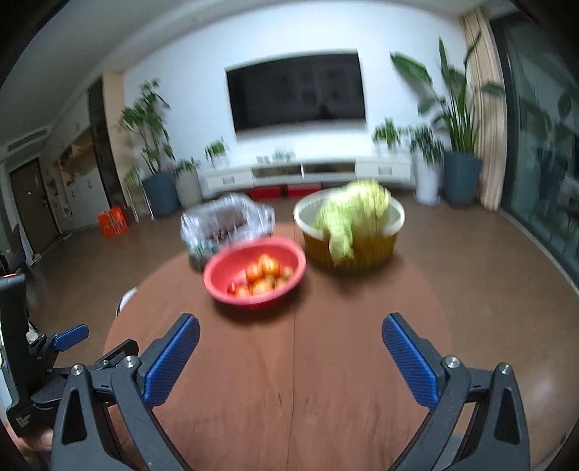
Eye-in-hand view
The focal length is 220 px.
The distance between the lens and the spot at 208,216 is 0.56 metres.
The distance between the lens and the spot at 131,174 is 2.16 metres.
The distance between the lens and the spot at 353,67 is 1.52 metres.
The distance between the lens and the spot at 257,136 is 2.09 metres.
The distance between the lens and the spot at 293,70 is 1.63 metres.
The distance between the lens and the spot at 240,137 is 2.11 metres.
